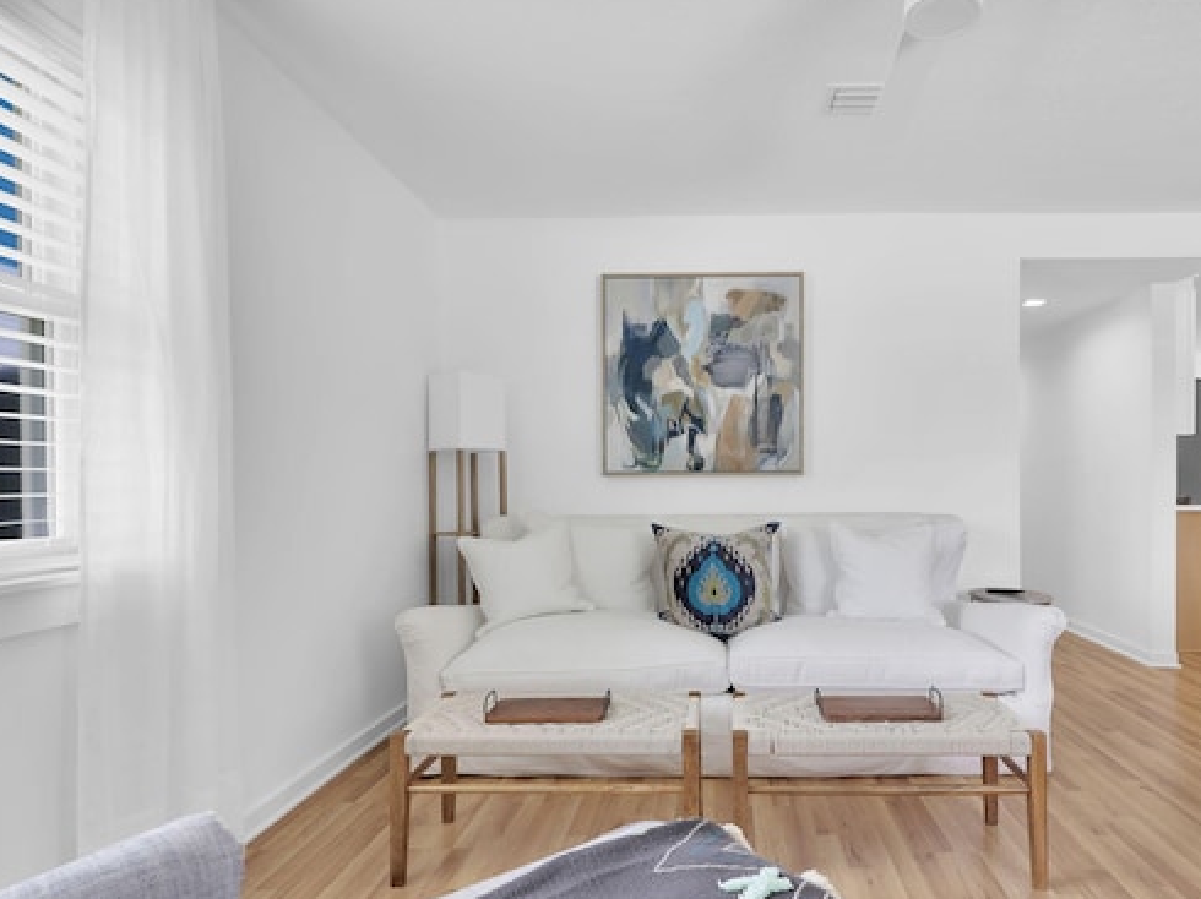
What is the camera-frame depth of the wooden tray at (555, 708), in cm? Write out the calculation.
Opposite edges: (483, 708), (611, 708)
Actual size parallel to the image plane ≈ 36.1 cm
Apparent size = 611 − 483 = 128 px
Focal length ≈ 720 px
Distance from the camera = focal length × actual size ÷ apparent size = 720 × 36.1 ÷ 128 = 203.1 cm
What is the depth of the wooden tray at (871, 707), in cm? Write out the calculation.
Opposite edges: (816, 707), (943, 705)
Actual size parallel to the image plane ≈ 35.5 cm
Apparent size = √((943 − 816)² + (707 − 705)²) = 127 px
Distance from the camera = focal length × actual size ÷ apparent size = 720 × 35.5 ÷ 127 = 201.3 cm
